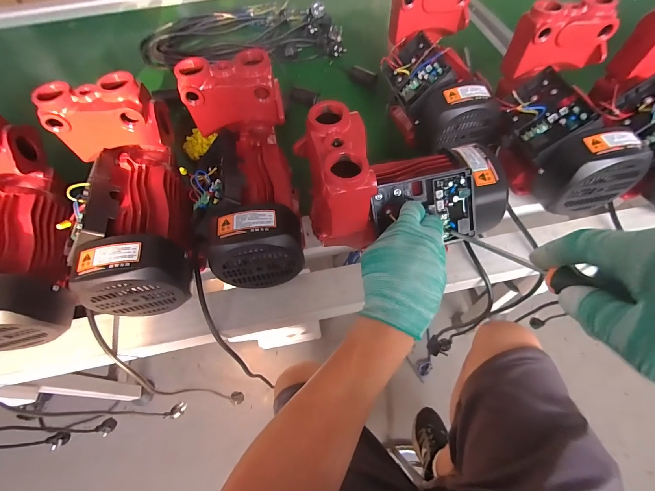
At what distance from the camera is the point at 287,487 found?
10.41 inches

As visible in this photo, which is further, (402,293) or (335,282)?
(335,282)

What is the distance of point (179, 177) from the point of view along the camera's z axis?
446 mm

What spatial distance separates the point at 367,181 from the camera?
28.4cm

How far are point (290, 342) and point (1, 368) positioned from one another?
0.751 m

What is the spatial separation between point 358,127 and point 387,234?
11.5 cm

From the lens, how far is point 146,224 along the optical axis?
1.206 feet

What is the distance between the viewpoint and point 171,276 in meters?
0.366

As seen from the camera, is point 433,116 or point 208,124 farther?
point 433,116

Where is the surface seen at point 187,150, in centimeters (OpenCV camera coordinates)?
(-24.9, -17.0, 54.4)

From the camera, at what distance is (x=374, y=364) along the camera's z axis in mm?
285

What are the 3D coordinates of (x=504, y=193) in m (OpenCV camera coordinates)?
(0.217, -0.064, 0.374)

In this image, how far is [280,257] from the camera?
372 mm

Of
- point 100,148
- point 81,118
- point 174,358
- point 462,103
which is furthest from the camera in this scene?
point 174,358

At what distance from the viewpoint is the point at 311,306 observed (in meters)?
0.445

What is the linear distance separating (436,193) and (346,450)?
0.944ft

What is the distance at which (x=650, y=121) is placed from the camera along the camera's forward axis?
43.0 centimetres

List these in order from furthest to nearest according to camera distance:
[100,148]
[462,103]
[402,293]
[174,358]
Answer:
[174,358]
[462,103]
[100,148]
[402,293]

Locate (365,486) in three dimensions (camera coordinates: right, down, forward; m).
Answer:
(0.056, 0.358, 0.452)

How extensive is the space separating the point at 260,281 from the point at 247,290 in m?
0.041

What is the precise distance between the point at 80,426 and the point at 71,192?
1.110m

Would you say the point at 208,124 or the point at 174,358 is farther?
the point at 174,358

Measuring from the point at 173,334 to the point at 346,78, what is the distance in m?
0.630
